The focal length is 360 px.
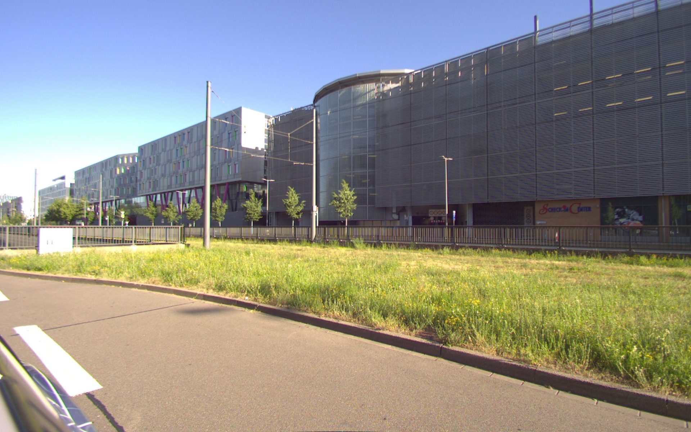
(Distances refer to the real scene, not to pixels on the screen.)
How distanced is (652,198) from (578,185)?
608cm

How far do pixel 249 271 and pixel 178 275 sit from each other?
6.12 feet

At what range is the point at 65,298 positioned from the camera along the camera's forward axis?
739 centimetres

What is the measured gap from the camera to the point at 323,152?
6245 centimetres

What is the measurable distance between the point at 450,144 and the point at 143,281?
44.4 metres

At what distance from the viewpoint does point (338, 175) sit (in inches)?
2322

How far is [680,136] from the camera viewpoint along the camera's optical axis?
32.7 m

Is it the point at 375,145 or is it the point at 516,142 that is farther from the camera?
the point at 375,145

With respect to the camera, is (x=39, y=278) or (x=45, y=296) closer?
(x=45, y=296)

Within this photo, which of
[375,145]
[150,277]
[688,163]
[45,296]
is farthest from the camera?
[375,145]

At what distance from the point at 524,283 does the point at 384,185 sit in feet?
157

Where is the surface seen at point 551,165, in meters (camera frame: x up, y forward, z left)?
(5.34, 39.89, -23.44)

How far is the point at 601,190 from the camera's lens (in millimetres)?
36517

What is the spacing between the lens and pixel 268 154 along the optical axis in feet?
240

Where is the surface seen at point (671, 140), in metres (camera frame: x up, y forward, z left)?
(6.64, 33.16, -30.61)

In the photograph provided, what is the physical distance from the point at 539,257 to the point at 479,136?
32220mm

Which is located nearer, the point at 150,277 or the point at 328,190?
the point at 150,277

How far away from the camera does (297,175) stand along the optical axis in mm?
67246

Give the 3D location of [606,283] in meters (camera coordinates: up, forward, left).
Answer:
(-1.60, 8.58, -6.37)

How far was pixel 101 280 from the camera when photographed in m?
9.18

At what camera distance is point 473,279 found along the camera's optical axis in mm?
8561

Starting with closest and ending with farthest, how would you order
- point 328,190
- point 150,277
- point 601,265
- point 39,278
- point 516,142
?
point 150,277 < point 39,278 < point 601,265 < point 516,142 < point 328,190

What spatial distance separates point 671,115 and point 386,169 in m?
31.5
